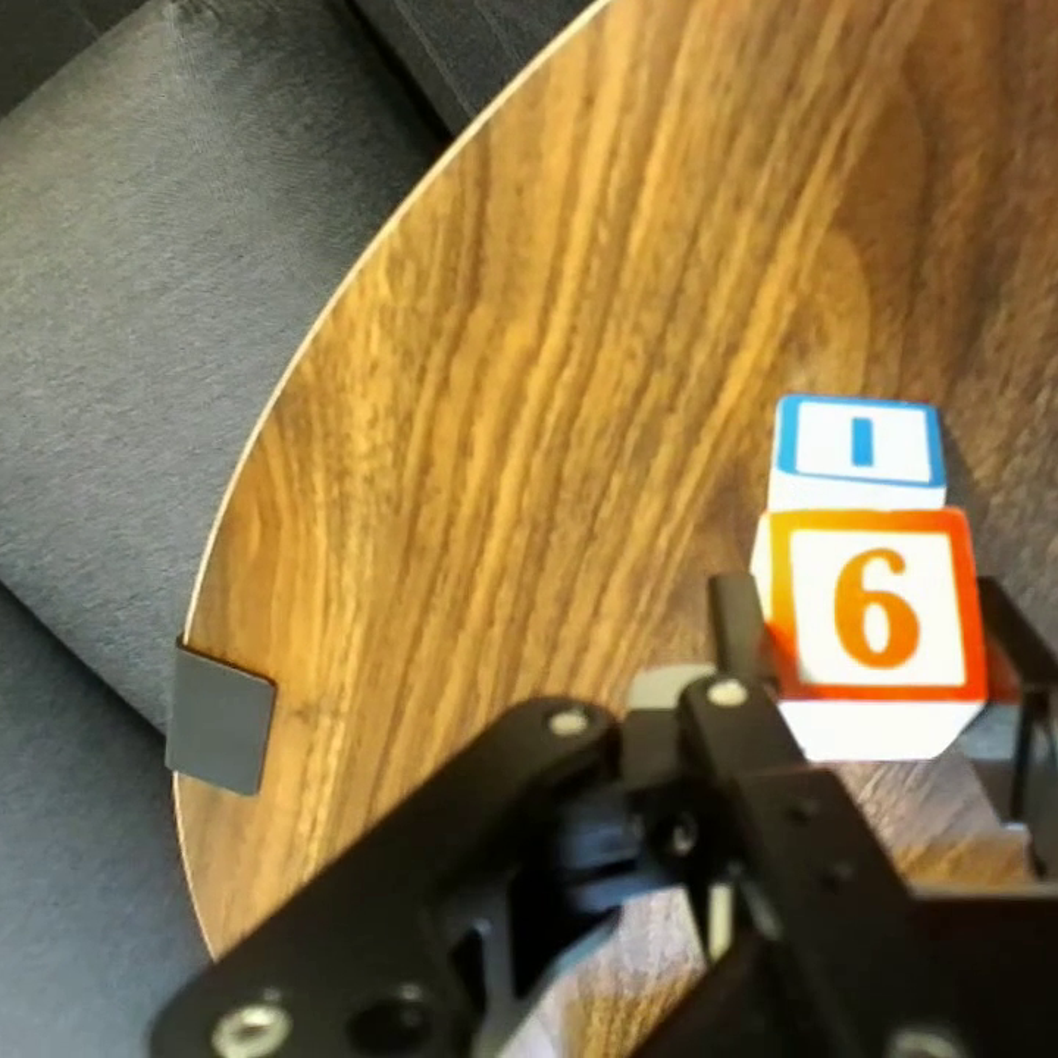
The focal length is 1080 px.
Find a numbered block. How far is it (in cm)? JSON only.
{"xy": [853, 445], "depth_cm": 17.3}
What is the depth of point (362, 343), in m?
0.216
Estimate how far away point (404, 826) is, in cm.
10.2
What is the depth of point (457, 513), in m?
0.237
